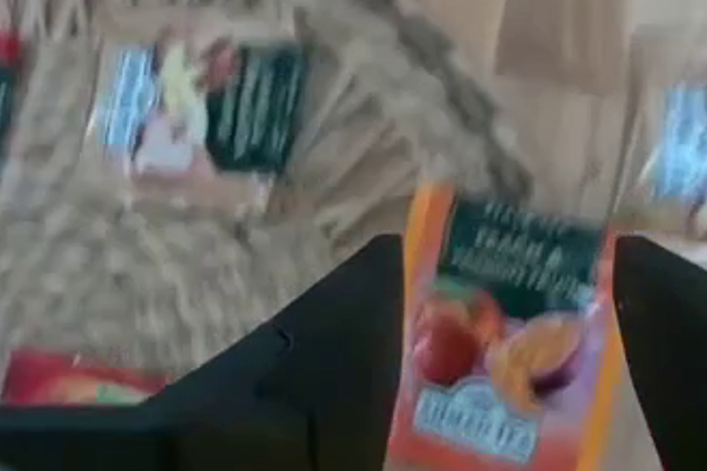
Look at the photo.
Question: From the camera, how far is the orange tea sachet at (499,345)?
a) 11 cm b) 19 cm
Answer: b

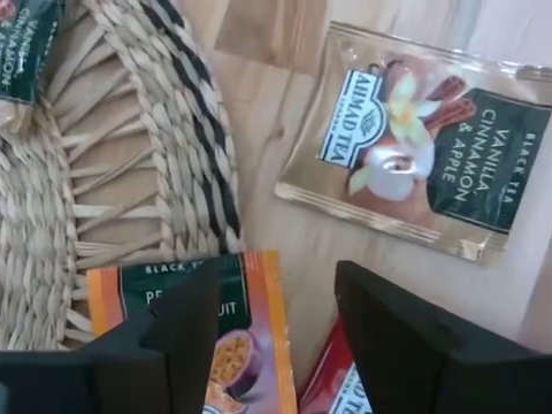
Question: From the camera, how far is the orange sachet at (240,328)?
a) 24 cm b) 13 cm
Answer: b

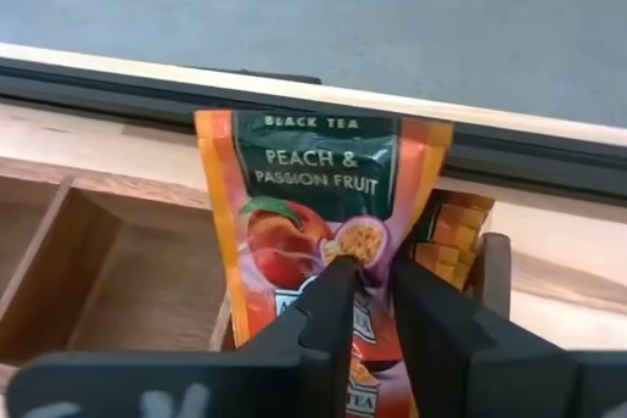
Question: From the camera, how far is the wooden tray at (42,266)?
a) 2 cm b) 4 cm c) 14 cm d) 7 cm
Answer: c

